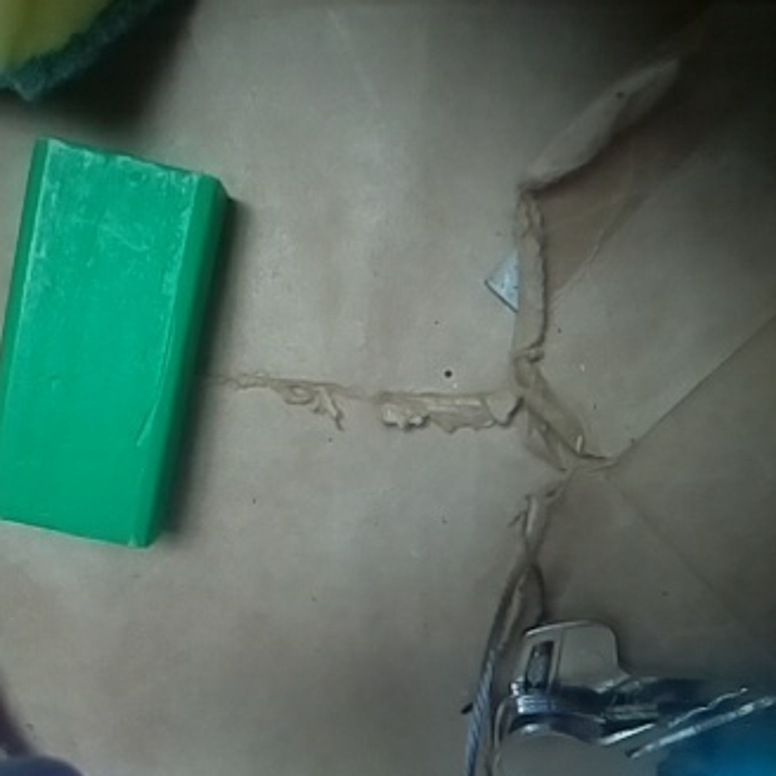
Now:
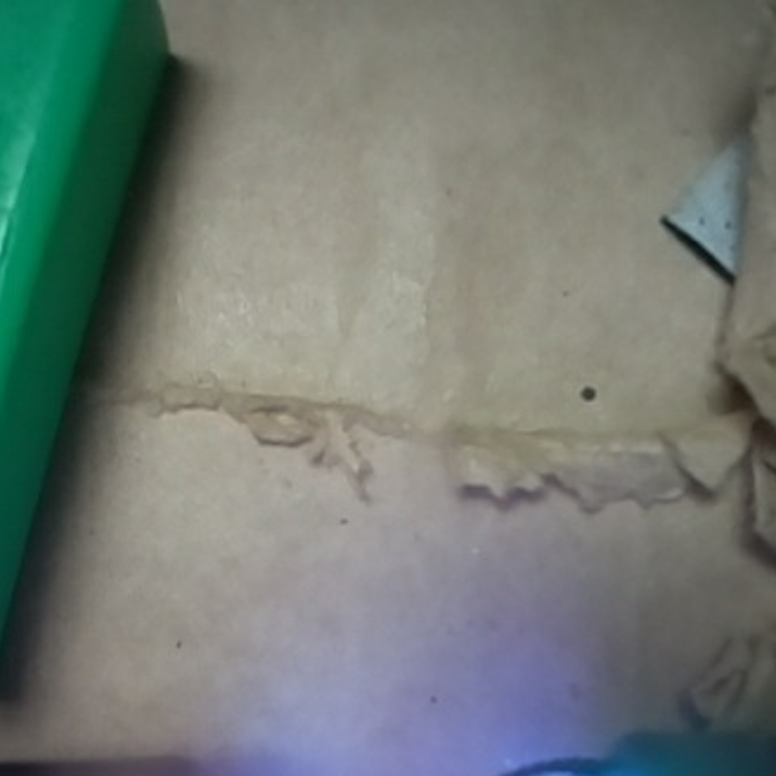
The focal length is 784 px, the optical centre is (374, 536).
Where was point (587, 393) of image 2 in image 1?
[448, 373]
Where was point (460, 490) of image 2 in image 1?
[385, 424]
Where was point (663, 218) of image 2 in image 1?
[485, 282]
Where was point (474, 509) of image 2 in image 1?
[393, 432]
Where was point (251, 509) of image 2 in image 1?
[285, 436]
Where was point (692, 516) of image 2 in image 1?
[499, 434]
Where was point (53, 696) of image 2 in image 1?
[195, 528]
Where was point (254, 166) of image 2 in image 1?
[277, 261]
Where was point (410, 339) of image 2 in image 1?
[359, 349]
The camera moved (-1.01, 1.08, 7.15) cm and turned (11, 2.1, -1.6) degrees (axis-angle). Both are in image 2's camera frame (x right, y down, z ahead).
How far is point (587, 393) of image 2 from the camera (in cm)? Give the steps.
In image 1: (448, 373)
Lens distortion: small
Corrected for the turn = (448, 373) rotated by (-11, -2.1, 1.6) degrees = (420, 528)
Disparity in x = 420 - 587 = -167 px
Pixels from centre = 420 - 374 = 46 px
Depth = (focal length * move right - pixels from centre * move ahead) / disparity = (784 * (-1.01) - 46 * 7.15) / (-167) = (-791.84 - 328.9) / (-167) = -1120.74 / (-167) = 6.7 cm
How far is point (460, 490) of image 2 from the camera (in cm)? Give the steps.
In image 1: (385, 424)
Lens distortion: small
Corrected for the turn = (385, 424) rotated by (-11, -2.1, 1.6) degrees = (357, 575)
Disparity in x = 357 - 460 = -103 px
Pixels from centre = 357 - 374 = -17 px
Depth = (focal length * move right - pixels from centre * move ahead) / disparity = (784 * (-1.01) - (-17) * 7.15) / (-103) = (-791.84 - (-121.55)) / (-103) = -670.29 / (-103) = 6.5 cm
